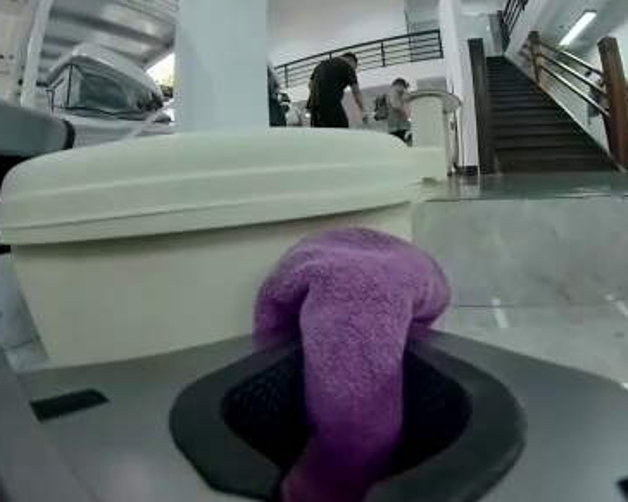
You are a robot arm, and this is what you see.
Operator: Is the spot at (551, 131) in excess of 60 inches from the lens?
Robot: Yep
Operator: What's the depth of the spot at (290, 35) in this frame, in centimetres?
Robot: 613.9 centimetres
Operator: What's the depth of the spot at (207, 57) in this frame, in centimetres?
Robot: 66.5 centimetres
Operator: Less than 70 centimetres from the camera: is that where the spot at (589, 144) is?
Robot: Nope
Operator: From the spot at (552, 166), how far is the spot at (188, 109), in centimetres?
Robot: 275.1 centimetres
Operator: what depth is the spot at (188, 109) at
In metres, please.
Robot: 0.737 metres
